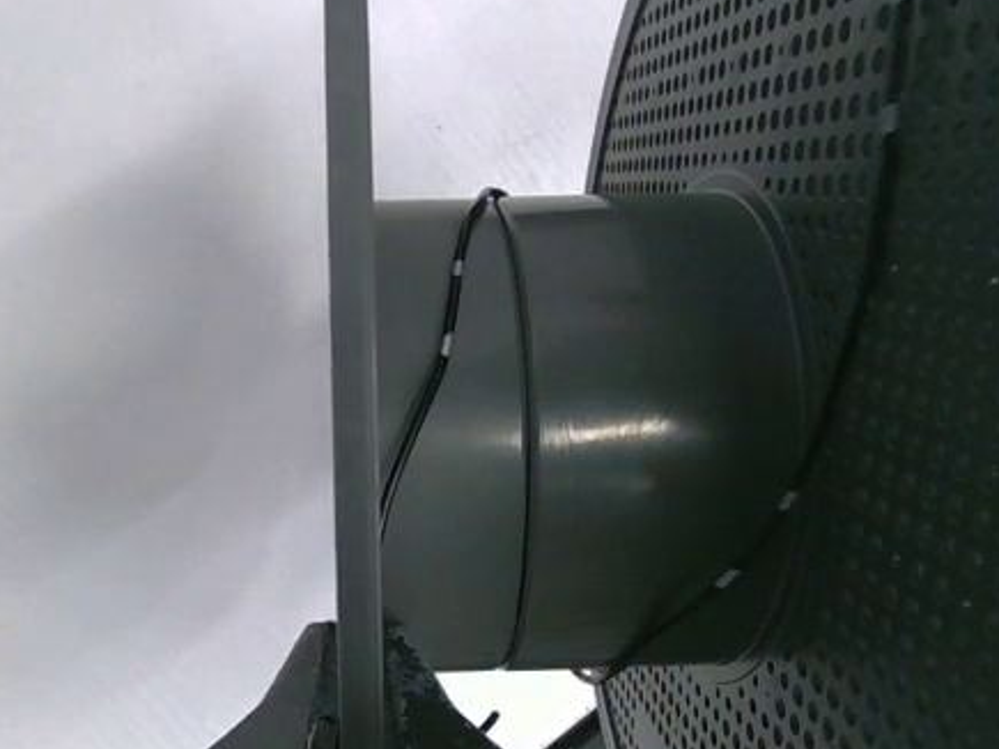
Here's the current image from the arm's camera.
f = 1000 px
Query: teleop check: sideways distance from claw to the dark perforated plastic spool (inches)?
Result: 2.5 inches right
